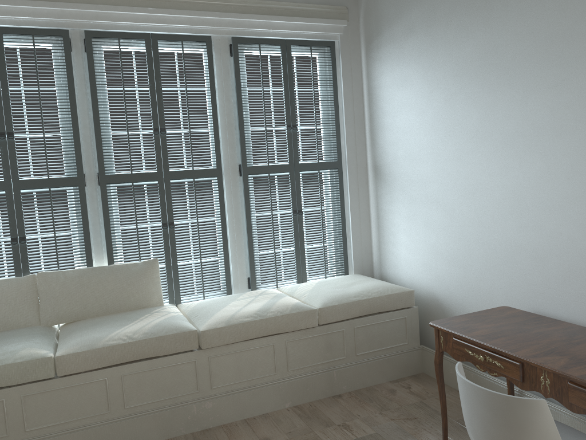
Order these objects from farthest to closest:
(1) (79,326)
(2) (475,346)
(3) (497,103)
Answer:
(1) (79,326), (3) (497,103), (2) (475,346)

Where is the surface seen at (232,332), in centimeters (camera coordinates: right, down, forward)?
(-37, 68, 307)

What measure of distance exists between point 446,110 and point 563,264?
1.24 m

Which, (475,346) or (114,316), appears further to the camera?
(114,316)

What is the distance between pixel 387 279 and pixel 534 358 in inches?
82.4

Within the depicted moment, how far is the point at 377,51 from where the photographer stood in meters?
3.98

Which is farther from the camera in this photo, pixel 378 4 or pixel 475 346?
pixel 378 4

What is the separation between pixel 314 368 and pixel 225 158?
1.66m

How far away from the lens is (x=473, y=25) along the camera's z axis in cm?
303

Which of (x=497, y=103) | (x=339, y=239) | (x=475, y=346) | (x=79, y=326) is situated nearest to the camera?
(x=475, y=346)

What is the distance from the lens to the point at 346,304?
3.41 metres

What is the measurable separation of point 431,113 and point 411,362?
176 cm

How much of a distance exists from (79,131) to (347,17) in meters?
2.29

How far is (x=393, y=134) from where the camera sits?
389 centimetres

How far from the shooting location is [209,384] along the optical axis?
306 centimetres

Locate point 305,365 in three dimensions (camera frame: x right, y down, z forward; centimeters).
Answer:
(8, 95, 332)

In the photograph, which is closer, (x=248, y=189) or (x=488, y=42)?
(x=488, y=42)

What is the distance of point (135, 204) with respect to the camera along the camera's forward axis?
3.57 meters

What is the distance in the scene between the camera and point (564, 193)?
2.58m

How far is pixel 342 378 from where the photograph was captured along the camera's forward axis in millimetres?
3421

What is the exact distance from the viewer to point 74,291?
10.8ft

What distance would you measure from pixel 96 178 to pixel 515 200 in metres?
2.69

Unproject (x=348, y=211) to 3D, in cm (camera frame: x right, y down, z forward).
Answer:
(47, -7, 429)
